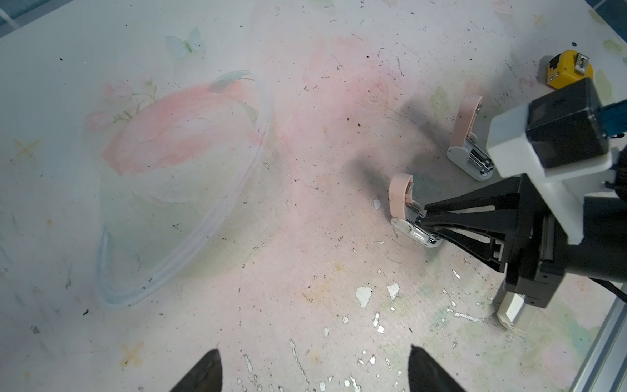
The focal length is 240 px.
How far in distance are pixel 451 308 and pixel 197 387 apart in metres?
0.288

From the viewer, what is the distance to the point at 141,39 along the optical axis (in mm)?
302

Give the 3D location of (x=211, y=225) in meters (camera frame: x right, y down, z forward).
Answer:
(-0.108, 0.030, 0.255)

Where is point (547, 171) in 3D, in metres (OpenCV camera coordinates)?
(0.131, -0.012, 0.137)

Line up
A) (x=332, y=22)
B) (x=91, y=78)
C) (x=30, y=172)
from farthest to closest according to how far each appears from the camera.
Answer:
(x=332, y=22) → (x=91, y=78) → (x=30, y=172)

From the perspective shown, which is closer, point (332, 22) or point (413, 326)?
point (413, 326)

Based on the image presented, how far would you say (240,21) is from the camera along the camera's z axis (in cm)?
33.0

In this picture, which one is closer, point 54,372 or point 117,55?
point 54,372

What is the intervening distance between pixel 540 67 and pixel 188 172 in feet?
1.727

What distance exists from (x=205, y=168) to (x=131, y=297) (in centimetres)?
13.9

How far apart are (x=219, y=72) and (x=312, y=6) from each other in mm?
159

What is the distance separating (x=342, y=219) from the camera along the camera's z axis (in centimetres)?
27.8

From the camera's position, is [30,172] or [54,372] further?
[30,172]

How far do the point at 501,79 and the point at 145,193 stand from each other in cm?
49.3

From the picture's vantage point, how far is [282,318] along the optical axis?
24.0 cm

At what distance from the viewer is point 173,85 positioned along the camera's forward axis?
292 millimetres

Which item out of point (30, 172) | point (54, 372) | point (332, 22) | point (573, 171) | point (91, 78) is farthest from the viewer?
point (332, 22)

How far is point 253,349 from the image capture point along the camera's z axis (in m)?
0.228

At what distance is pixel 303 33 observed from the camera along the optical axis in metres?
0.339

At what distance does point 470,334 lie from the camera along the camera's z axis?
26.4cm

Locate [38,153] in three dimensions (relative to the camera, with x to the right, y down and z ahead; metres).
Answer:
(-0.279, -0.040, 0.250)

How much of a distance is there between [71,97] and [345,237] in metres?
0.331

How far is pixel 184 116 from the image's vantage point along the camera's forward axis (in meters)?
0.283
